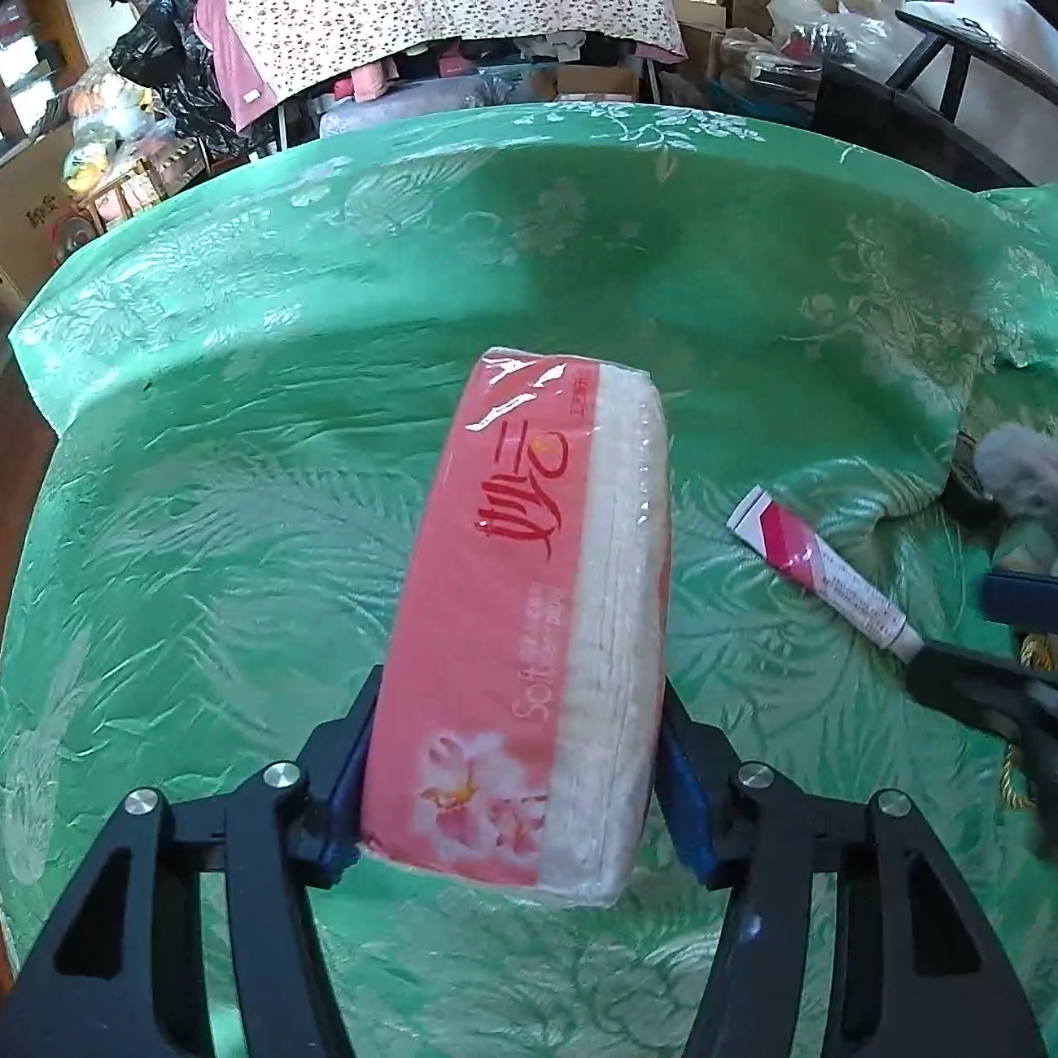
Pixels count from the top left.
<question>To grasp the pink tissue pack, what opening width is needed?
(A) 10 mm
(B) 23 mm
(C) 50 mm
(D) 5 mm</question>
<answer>(C) 50 mm</answer>
